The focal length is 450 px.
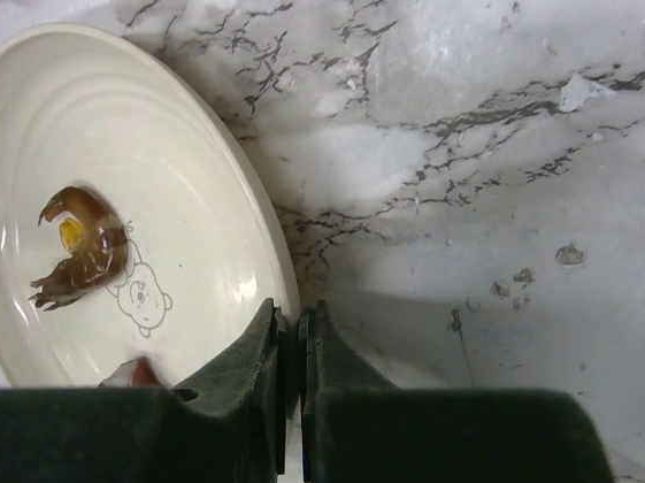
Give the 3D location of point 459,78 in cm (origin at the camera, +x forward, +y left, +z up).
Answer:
(11.2, -3.4, 4.0)

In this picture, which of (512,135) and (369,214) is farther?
(369,214)

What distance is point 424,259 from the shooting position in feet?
0.426

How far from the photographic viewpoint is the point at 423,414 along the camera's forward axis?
0.032 metres

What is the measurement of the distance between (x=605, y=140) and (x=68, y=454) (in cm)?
11.2

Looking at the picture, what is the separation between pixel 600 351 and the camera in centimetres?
11.1

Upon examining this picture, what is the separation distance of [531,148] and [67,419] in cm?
10.8

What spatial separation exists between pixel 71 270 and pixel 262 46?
0.132 m

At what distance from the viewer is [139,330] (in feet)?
0.656

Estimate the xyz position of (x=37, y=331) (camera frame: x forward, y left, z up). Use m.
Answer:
(0.236, 0.153, -0.048)

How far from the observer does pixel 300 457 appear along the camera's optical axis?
18.1 centimetres

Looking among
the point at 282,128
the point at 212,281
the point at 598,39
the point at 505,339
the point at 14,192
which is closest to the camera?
the point at 598,39

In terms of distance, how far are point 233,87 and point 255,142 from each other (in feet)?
0.062

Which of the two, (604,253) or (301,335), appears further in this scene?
(301,335)

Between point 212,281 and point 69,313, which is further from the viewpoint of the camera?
point 69,313

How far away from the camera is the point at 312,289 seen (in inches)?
6.07

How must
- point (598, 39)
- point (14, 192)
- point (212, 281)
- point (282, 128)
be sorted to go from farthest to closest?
1. point (14, 192)
2. point (212, 281)
3. point (282, 128)
4. point (598, 39)

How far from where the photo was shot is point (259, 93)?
0.144 metres

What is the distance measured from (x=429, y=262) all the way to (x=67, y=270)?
160 millimetres

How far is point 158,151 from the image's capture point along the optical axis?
0.164m

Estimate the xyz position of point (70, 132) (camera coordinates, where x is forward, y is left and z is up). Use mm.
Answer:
(187, 105, 45)

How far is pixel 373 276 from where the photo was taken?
14.0cm

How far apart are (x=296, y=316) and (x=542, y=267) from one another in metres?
0.067
